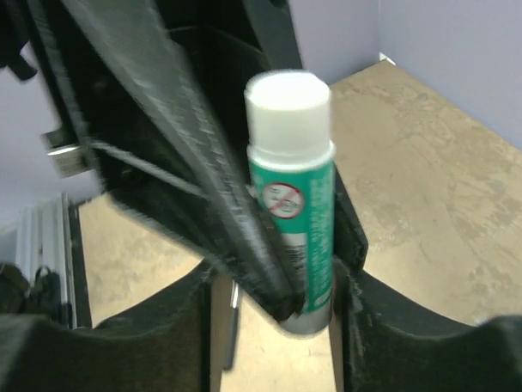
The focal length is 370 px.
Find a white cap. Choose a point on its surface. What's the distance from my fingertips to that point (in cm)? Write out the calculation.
Where the fingertips would meet: at (276, 277), depth: about 14.8 cm
White cap: at (286, 94), depth: about 7.8 cm
Forward = object depth - fingertip depth = 7.8 - 14.8 = -7.0 cm
Right of the fingertips: about 0.3 cm
Down from the fingertips: about -5.1 cm
Distance = sqrt(forward^2 + right^2 + down^2) = sqrt((-7.0)^2 + 0.3^2 + (-5.1)^2) = 8.7 cm
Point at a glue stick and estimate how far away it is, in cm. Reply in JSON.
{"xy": [291, 150], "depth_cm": 8.1}
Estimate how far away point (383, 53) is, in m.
0.821
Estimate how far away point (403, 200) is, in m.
0.566
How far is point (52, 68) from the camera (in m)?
0.108
